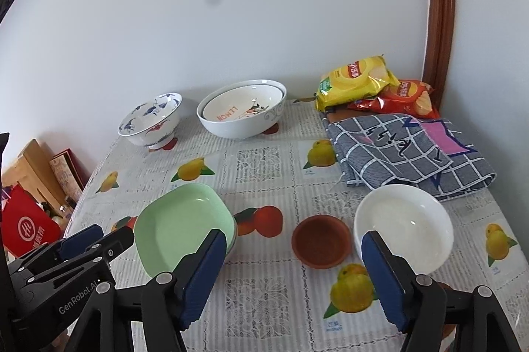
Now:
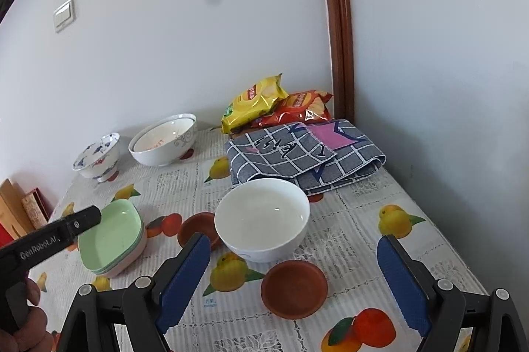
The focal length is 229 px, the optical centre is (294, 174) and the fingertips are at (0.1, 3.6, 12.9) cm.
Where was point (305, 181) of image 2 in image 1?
[425, 188]
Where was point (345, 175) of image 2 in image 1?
[463, 187]
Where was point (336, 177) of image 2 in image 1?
[454, 188]
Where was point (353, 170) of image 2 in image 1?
[470, 184]
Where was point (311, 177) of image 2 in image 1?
[430, 183]
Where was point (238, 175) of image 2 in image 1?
[362, 172]
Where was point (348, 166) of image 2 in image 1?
[465, 178]
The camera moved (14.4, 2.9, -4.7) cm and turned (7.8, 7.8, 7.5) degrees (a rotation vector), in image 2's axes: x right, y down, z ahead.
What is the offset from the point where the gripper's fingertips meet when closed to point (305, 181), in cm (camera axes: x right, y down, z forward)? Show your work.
In image 1: (425, 188)
Lens distortion: too large to triangulate
Depth ≈ 37.5 cm
Right of the camera = (x - centre x) · depth / focal length = (305 - 294) · 37.5 / 229 = 1.8 cm
Down from the camera = (y - centre y) · depth / focal length = (181 - 174) · 37.5 / 229 = 1.1 cm
From the fingertips = (right, down, depth) - fingertips = (1.8, 1.1, 37.5) - (0.1, 3.6, 12.9) = (1.7, -2.5, 24.6) cm
Between the fingers? no
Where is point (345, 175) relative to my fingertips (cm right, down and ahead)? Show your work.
In image 1: (463, 187)
Lens distortion: too large to triangulate
Depth ≈ 36.4 cm
Right of the camera ≈ 8.3 cm
Down from the camera ≈ 0.1 cm
From the fingertips = (right, down, depth) - fingertips = (8.3, 0.1, 36.4) - (0.1, 3.6, 12.9) = (8.2, -3.5, 23.5) cm
Between the fingers? no
